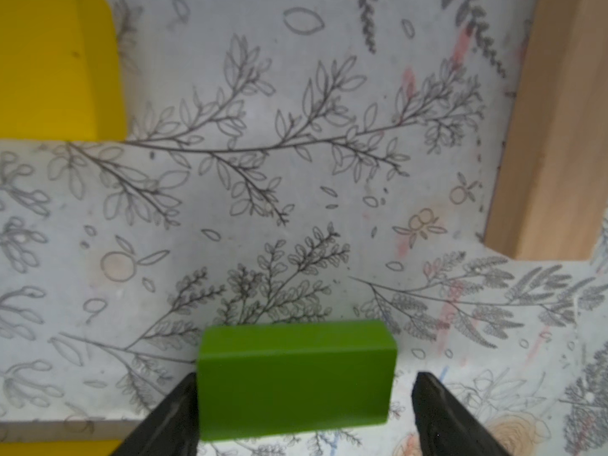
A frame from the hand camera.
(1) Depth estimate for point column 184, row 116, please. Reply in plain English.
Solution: In camera coordinates, point column 184, row 116 has a depth of 7.7 cm.
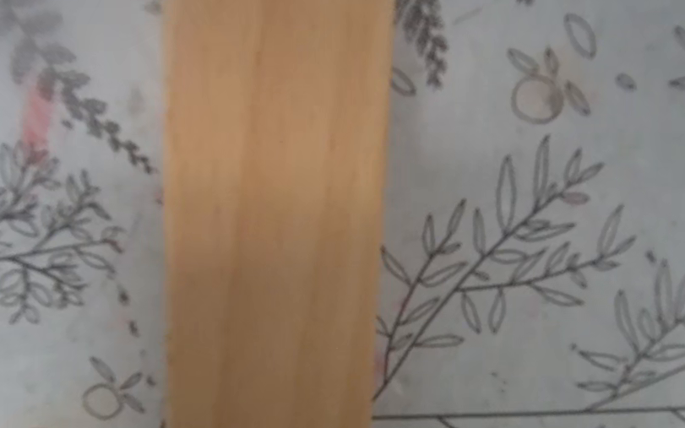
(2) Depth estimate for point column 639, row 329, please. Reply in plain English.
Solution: In camera coordinates, point column 639, row 329 has a depth of 9.8 cm.
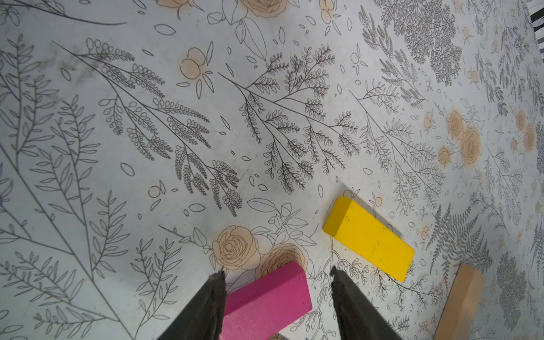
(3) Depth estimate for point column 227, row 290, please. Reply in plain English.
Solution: In camera coordinates, point column 227, row 290 has a depth of 12.2 cm.
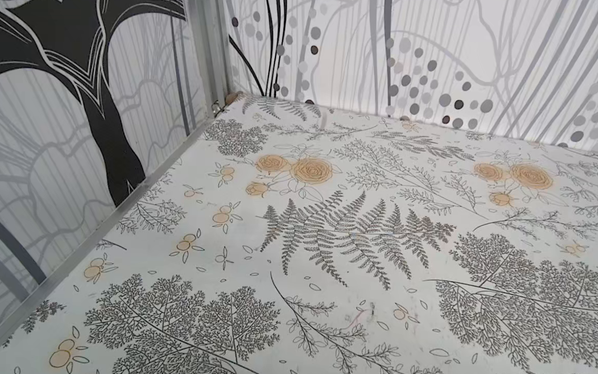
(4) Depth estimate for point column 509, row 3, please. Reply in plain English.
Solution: In camera coordinates, point column 509, row 3 has a depth of 36.1 cm.
